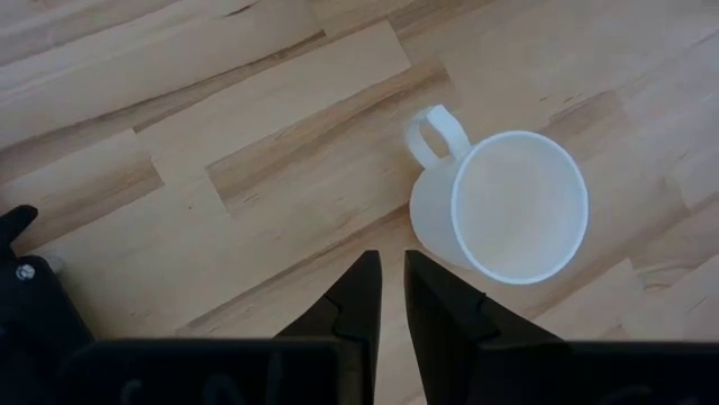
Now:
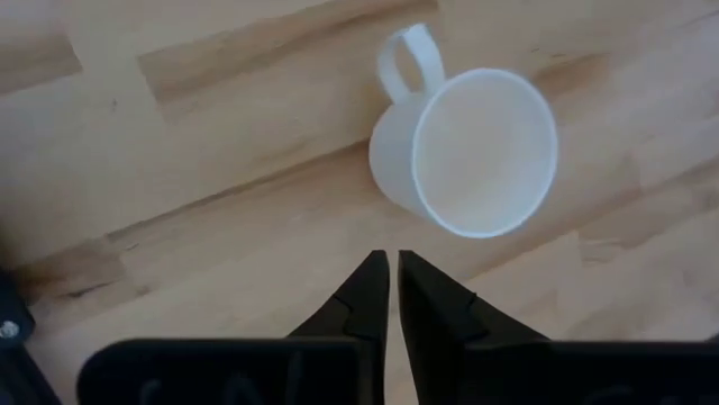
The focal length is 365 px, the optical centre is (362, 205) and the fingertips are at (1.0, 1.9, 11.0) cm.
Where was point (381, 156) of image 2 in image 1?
[422, 218]
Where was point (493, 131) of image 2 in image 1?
[522, 180]
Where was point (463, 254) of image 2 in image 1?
[517, 298]
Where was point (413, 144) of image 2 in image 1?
[452, 206]
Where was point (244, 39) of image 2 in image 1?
[290, 136]
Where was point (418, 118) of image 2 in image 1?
[453, 181]
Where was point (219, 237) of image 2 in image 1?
[287, 311]
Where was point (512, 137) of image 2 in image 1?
[541, 184]
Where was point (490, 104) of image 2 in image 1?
[515, 158]
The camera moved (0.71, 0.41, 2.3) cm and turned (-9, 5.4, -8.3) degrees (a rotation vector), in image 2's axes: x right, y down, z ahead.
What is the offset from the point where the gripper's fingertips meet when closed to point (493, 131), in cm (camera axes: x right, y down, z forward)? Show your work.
In image 1: (522, 180)
Lens distortion: small, but there's too little parallax to triangulate reliably
Depth by eye ~ 22.4 cm
Right of the camera = (x - centre x) * depth / focal length = (493 - 362) * 22.4 / 365 = 8.0 cm
Down from the camera = (y - centre y) * depth / focal length = (131 - 205) * 22.4 / 365 = -4.5 cm
From the fingertips = (right, down, depth) - fingertips = (8.0, -4.5, 22.4) - (1.0, 1.9, 11.0) = (7.0, -6.4, 11.4) cm
Between the fingers? no
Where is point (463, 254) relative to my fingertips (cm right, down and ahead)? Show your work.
In image 1: (517, 298)
Lens distortion: small
Corrected for the turn = (517, 298) rotated by (9, -5.4, 8.3) degrees = (464, 254)
Shift in x = 464 - 463 = 1 px, too small to triangulate
Depth by eye ~ 29.0 cm
Right of the camera = (x - centre x) * depth / focal length = (463 - 362) * 29.0 / 365 = 8.0 cm
Down from the camera = (y - centre y) * depth / focal length = (254 - 205) * 29.0 / 365 = 3.9 cm
From the fingertips = (right, down, depth) - fingertips = (8.0, 3.9, 29.0) - (1.0, 1.9, 11.0) = (7.0, 2.0, 18.0) cm
Between the fingers? no
